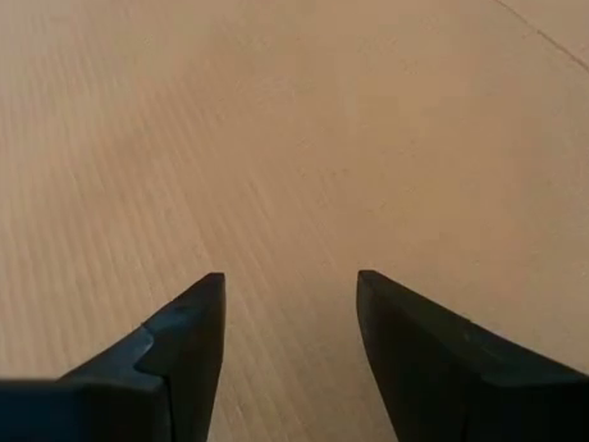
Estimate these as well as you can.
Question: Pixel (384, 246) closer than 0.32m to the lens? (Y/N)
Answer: Y.

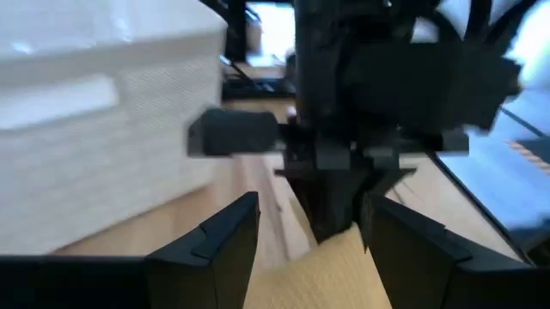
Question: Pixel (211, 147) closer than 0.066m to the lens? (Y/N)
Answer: N.

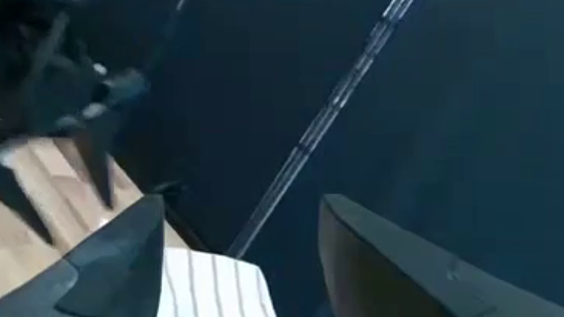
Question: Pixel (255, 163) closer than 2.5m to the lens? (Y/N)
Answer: Y.

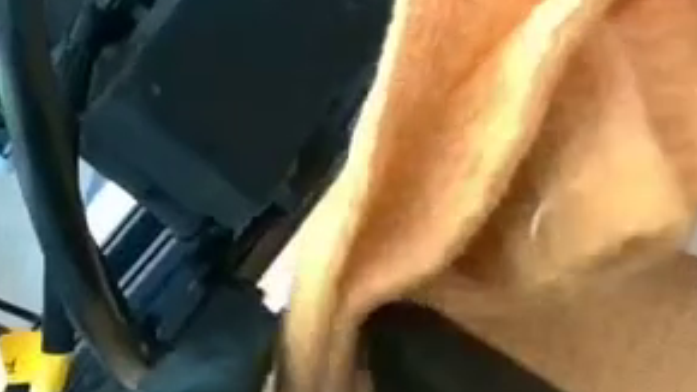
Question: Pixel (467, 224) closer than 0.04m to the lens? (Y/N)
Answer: N.

